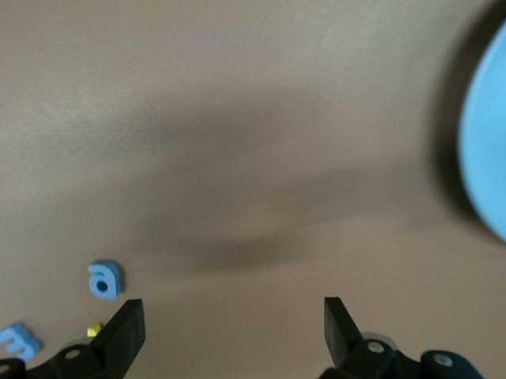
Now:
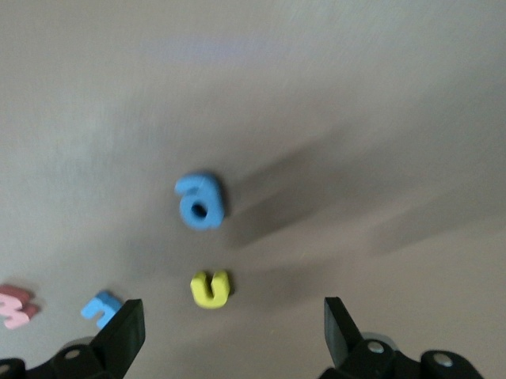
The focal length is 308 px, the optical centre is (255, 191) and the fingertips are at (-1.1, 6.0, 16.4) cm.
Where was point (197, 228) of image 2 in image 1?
[99, 296]
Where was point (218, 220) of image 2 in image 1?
[114, 294]
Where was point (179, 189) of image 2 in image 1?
[90, 270]
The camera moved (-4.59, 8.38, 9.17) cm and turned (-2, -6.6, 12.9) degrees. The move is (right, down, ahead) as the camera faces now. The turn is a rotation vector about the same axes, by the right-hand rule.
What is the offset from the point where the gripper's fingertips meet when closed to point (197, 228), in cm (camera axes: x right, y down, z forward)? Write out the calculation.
In image 1: (99, 296)
Lens distortion: small
With the camera's turn undone = (99, 296) rotated by (2, 6.6, -12.9) degrees = (167, 306)
Shift in y = 306 - 228 = 78 px
Pixels from centre = 306 - 191 = 115 px
Depth = (focal length * move down - pixels from centre * move ahead) / shift = (308 * 8.38 - 115 * 9.17) / 78 = (2581.04 - 1054.55) / 78 = 1526.49 / 78 = 19.6 cm
Right of the camera = (x - centre x) * depth / focal length = (197 - 255) * 19.6 / 308 = -3.7 cm
Down from the camera = (y - centre y) * depth / focal length = (228 - 191) * 19.6 / 308 = 2.4 cm
Offset = (right, down, depth) - fingertips = (-3.7, 2.4, 19.6) - (-1.1, 6.0, 16.4) = (-2.6, -3.6, 3.2) cm
Between the fingers? no
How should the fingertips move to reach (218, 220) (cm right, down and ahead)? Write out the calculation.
In image 1: (114, 294)
Lens distortion: small
With the camera's turn undone = (114, 294) rotated by (2, 6.6, -12.9) degrees = (180, 302)
Shift in y = 302 - 220 = 82 px
Pixels from centre = 302 - 191 = 111 px
Depth = (focal length * move down - pixels from centre * move ahead) / shift = (308 * 8.38 - 111 * 9.17) / 82 = (2581.04 - 1017.87) / 82 = 1563.17 / 82 = 19.1 cm
Right of the camera = (x - centre x) * depth / focal length = (218 - 255) * 19.1 / 308 = -2.3 cm
Down from the camera = (y - centre y) * depth / focal length = (220 - 191) * 19.1 / 308 = 1.8 cm
Offset = (right, down, depth) - fingertips = (-2.3, 1.8, 19.1) - (-1.1, 6.0, 16.4) = (-1.2, -4.2, 2.7) cm
Between the fingers? no
